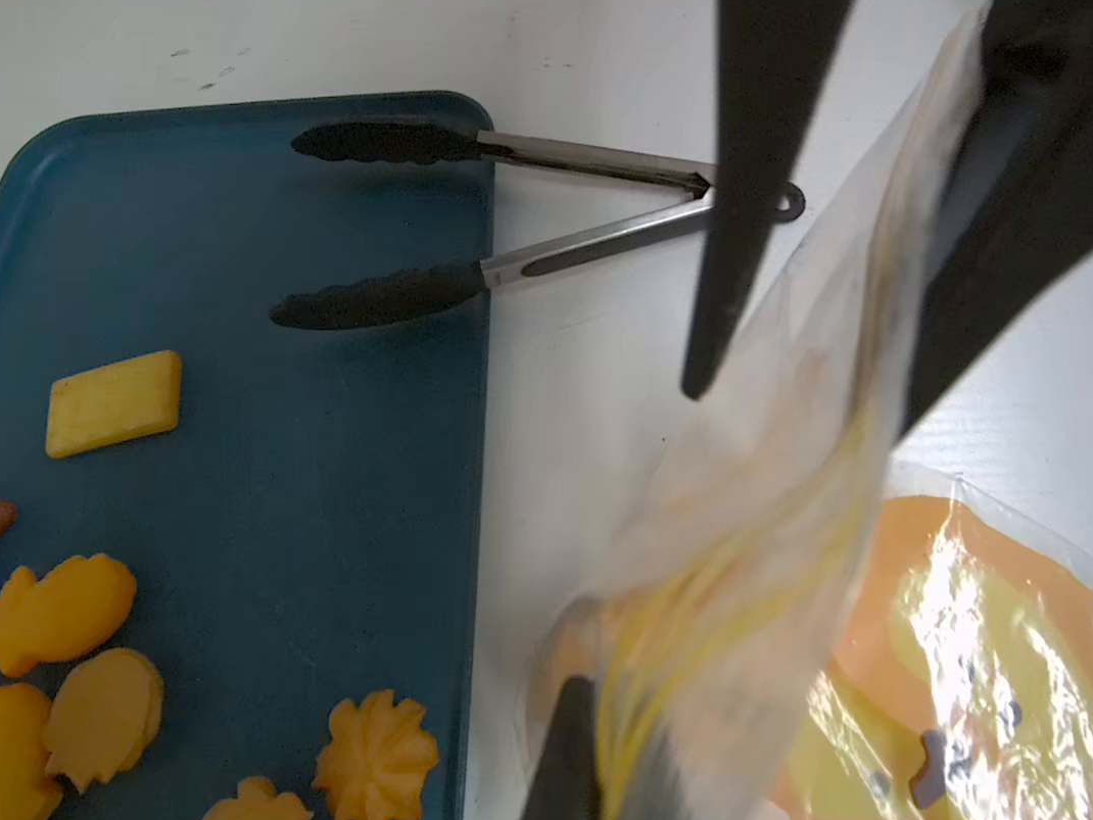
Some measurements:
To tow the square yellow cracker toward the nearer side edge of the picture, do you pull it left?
yes

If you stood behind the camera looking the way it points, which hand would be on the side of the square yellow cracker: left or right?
left

